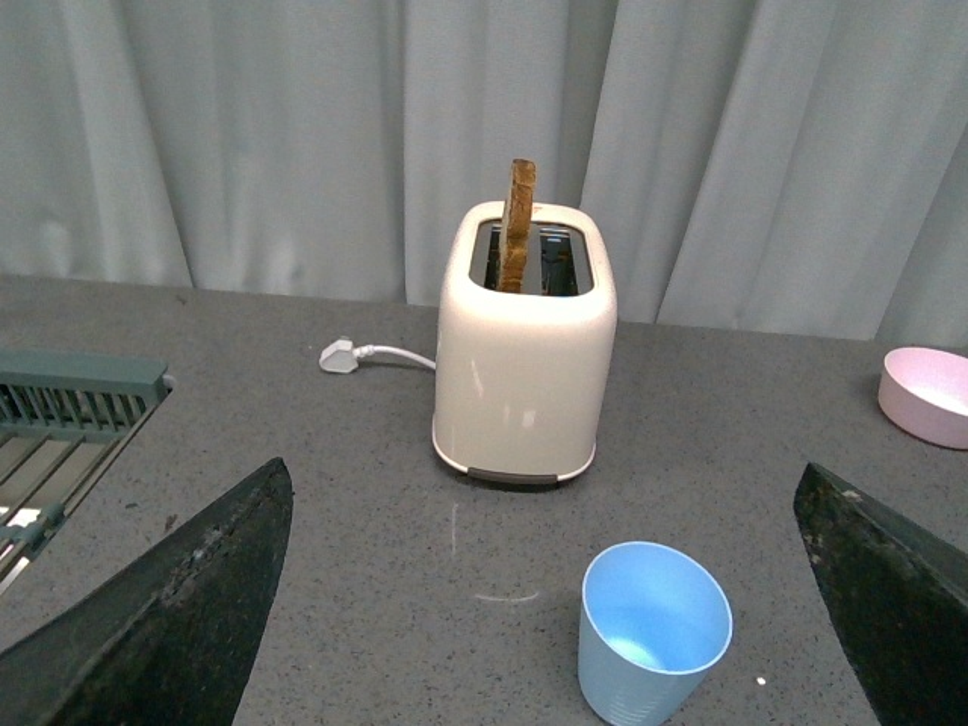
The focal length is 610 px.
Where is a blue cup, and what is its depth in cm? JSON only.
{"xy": [657, 619], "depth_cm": 35.7}
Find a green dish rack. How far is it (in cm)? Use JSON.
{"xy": [71, 407], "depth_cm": 59.4}
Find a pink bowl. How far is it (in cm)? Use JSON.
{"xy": [905, 394], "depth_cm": 56.4}
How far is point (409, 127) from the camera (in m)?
0.623
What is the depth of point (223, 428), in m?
0.533
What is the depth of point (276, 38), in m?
0.592
